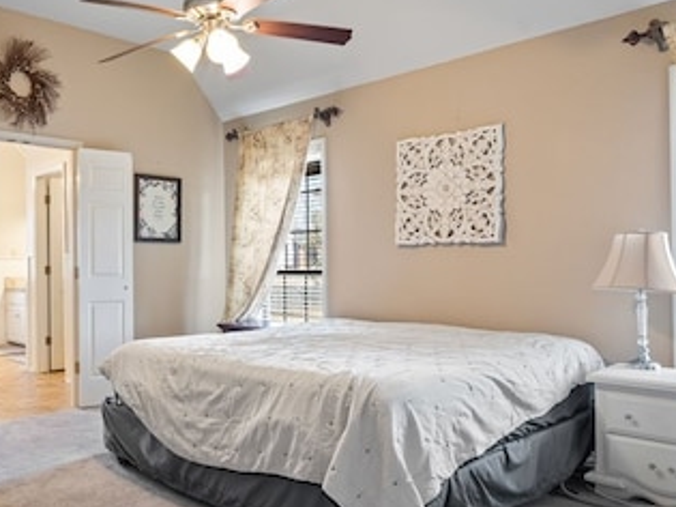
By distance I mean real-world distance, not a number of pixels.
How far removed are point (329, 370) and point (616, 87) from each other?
2482 mm

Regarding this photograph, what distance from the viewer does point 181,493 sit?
10.00 feet

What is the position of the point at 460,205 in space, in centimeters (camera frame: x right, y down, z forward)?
(78, -32, 456)

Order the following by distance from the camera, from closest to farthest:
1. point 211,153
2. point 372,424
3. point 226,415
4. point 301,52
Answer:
1. point 372,424
2. point 226,415
3. point 301,52
4. point 211,153

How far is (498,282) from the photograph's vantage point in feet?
14.4

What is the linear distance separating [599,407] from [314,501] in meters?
1.65

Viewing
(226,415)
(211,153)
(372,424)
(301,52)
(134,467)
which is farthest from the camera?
(211,153)

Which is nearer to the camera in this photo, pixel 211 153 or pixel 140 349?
pixel 140 349

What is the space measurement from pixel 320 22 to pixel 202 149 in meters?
1.79

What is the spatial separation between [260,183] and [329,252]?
2.96 feet

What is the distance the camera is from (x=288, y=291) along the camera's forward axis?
5710 mm

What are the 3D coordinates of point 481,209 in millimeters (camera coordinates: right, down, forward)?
(896, -286, 4458)

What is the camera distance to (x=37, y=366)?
6269 millimetres

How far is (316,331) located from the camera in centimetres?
402

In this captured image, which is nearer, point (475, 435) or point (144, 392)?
point (475, 435)

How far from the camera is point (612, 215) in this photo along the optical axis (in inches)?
156

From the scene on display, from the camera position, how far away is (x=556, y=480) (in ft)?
10.6

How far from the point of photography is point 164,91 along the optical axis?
553 cm

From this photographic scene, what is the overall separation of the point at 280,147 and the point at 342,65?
87cm

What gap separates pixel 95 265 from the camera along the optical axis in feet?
16.0

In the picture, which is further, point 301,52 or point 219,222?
point 219,222

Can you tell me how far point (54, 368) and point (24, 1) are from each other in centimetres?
373

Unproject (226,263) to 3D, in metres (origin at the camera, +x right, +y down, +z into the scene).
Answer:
(-1.07, 0.09, 5.97)
